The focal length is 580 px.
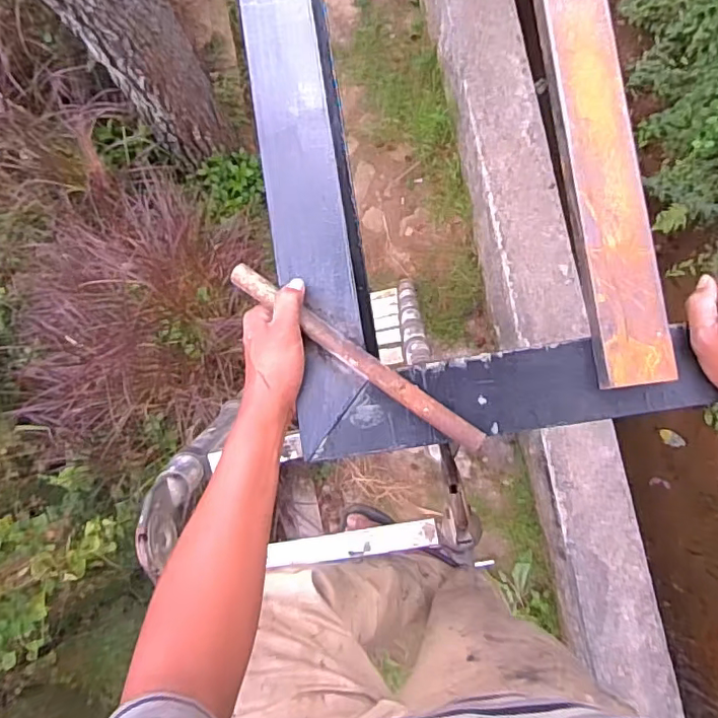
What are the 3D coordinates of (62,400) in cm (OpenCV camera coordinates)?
(-119.9, 16.6, 232.7)

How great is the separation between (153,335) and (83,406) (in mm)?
422

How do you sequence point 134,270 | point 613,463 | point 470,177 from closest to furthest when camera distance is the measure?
point 134,270
point 613,463
point 470,177

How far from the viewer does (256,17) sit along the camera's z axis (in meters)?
0.590

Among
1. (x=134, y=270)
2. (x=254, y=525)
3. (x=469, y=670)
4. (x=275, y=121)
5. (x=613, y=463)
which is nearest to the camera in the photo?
(x=254, y=525)

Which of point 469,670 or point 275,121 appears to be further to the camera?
point 469,670

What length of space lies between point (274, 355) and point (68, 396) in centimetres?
214.2

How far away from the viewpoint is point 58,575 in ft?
6.718

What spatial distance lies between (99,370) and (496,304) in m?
1.797

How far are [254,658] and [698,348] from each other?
0.592 metres

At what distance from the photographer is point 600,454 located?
240.6 centimetres

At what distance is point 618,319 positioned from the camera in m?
0.500

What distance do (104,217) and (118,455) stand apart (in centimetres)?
105.2

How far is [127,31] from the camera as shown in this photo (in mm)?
1951

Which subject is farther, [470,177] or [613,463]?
[470,177]

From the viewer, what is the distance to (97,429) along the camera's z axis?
2.375 metres

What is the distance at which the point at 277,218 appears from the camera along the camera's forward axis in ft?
1.883

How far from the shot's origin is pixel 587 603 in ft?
7.900

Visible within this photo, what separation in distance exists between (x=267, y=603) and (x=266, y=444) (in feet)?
1.117

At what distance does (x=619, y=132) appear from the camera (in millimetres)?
515

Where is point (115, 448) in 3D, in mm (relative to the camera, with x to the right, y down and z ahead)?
(-1030, 379, 2431)

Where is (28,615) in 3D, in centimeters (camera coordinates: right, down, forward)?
(-112.2, 87.1, 195.8)
